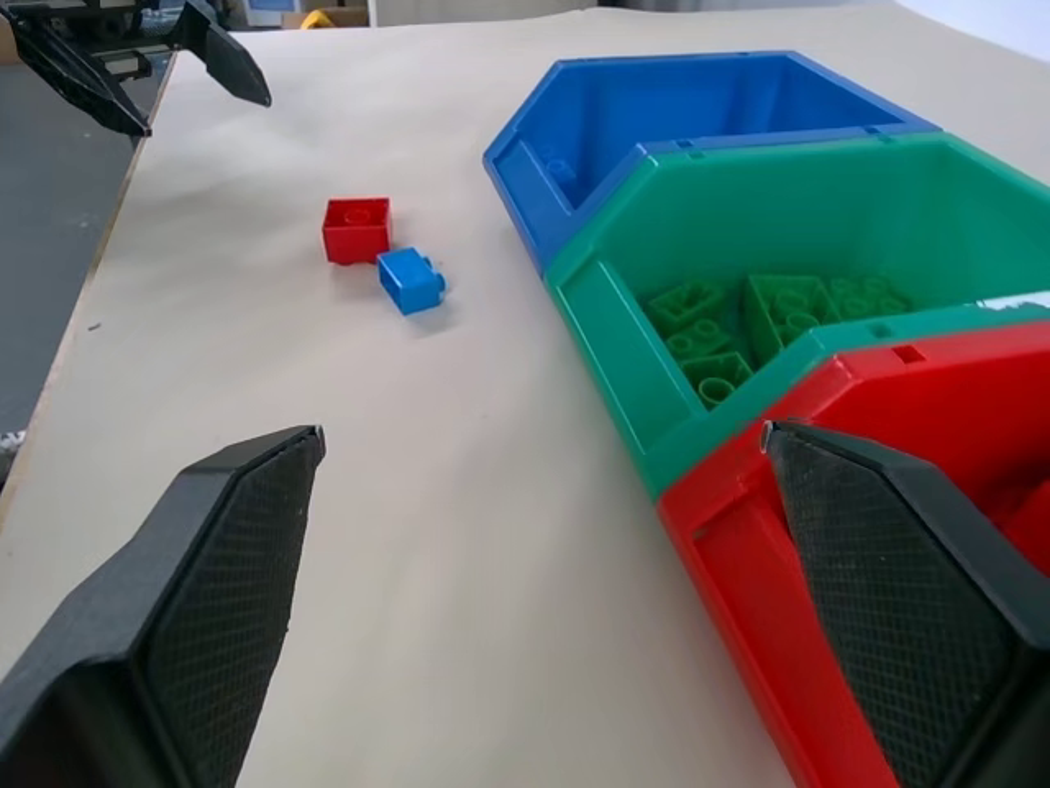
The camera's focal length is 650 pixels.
1. camera to the small blue block near (410, 279) distance pls
Looks like 297 mm.
2. I'd like to know the width of the small blue block near (410, 279).
I'd say 25 mm.
